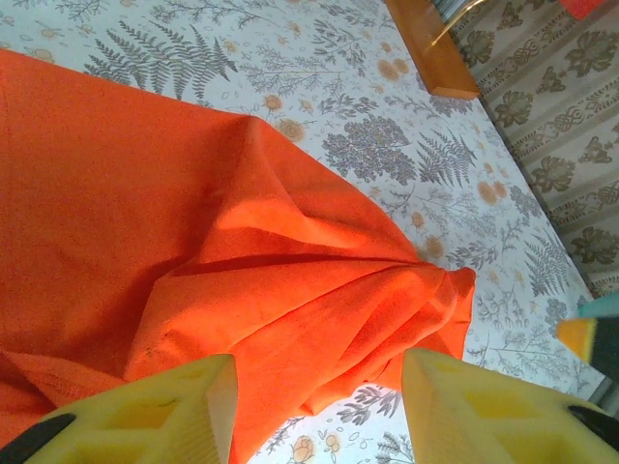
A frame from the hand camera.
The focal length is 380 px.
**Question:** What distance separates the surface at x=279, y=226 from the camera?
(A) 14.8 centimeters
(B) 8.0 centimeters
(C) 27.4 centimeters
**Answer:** C

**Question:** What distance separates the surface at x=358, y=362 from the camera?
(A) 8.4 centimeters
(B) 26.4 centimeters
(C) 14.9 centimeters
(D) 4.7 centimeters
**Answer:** B

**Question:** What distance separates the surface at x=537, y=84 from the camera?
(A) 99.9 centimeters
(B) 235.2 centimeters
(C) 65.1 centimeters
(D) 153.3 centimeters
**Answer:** C

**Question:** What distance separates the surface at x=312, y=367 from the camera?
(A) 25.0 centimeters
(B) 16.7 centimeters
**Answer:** A

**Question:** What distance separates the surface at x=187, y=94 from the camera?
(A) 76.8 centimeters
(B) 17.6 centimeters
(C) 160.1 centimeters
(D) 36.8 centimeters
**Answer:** D

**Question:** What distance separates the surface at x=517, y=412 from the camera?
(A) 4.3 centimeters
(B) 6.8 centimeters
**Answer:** B

